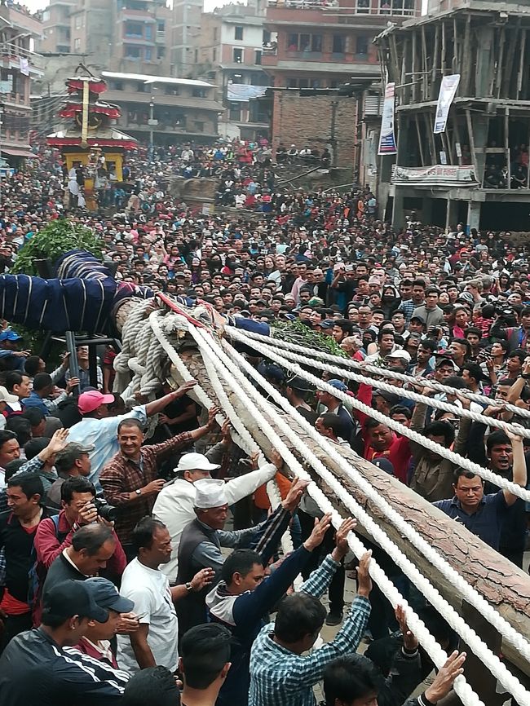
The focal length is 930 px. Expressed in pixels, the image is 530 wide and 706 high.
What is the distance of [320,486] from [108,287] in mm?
4255

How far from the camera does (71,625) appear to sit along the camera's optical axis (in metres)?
3.37

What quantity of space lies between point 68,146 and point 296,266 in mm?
18433

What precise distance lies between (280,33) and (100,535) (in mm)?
46869

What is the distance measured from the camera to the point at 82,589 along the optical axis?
135 inches

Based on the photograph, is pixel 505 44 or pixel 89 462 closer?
pixel 89 462

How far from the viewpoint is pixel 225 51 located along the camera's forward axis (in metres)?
65.1

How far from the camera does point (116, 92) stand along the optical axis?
58.7m

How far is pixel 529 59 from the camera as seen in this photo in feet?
94.5

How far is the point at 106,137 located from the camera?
105 ft

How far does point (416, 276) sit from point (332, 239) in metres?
11.2

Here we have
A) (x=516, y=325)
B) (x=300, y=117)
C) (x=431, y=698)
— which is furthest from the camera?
(x=300, y=117)

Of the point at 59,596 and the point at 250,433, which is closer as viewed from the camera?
the point at 59,596

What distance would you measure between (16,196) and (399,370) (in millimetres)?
28187

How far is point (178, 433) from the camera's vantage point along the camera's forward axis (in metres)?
7.31

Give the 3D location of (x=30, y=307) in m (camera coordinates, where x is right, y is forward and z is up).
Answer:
(-1.97, 7.82, 0.38)

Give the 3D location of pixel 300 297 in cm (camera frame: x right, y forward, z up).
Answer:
(52, 1363, 81)

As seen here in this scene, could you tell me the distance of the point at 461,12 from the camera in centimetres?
2717

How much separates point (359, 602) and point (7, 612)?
2025 millimetres

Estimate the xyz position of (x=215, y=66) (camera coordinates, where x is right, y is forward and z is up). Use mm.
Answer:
(-3462, 65250, 20113)

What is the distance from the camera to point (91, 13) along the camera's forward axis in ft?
226

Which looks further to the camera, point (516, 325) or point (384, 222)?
point (384, 222)

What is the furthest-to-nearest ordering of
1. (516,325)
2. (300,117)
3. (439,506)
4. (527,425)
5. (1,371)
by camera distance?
(300,117)
(516,325)
(1,371)
(527,425)
(439,506)
